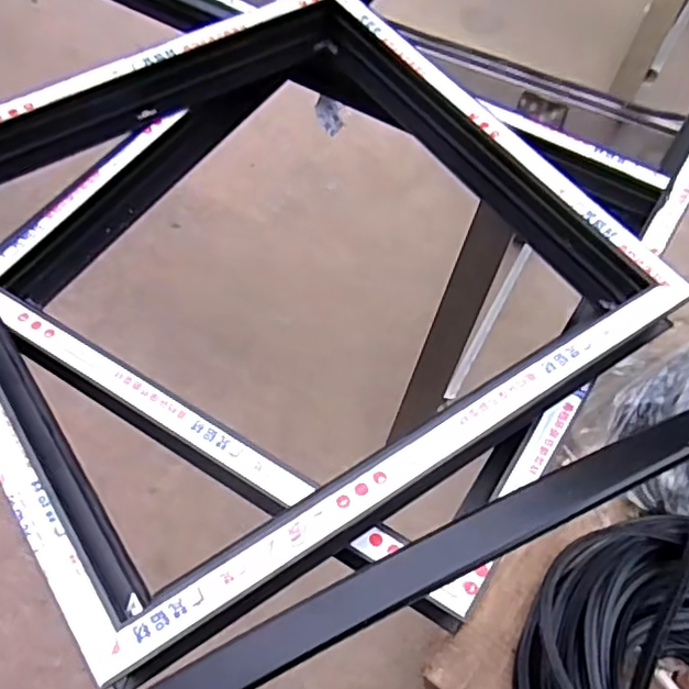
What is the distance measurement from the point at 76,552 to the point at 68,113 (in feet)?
1.94

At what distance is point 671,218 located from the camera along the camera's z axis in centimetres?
87.2

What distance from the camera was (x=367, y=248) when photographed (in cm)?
187.2

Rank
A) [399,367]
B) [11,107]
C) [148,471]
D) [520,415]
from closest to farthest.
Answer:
[520,415] < [11,107] < [148,471] < [399,367]

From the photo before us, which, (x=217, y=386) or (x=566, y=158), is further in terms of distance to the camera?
(x=217, y=386)

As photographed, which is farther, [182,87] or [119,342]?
[119,342]

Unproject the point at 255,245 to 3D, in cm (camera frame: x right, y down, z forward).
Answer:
(-24.0, -26.1, 183.4)

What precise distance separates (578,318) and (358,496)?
411mm

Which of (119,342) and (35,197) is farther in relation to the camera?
(119,342)

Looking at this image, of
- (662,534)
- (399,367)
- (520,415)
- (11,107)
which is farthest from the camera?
(399,367)

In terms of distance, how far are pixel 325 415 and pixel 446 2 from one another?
153.1 centimetres

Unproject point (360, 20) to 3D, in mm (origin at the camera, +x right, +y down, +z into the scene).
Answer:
(22, -452, 978)

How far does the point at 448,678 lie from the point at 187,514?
2.251 ft

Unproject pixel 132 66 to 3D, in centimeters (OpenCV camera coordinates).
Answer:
(-27.9, -36.2, 90.6)

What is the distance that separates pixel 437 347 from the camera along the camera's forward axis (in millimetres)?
1331

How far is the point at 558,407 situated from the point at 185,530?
103.1 cm

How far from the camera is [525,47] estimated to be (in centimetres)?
228.8

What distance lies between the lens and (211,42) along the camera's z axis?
3.088 feet

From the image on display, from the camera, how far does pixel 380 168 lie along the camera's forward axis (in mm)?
1936

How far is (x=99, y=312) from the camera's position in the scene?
1595mm

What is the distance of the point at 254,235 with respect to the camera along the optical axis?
184.5cm

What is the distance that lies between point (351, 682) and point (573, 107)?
106.0 cm

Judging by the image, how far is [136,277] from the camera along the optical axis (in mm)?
1685
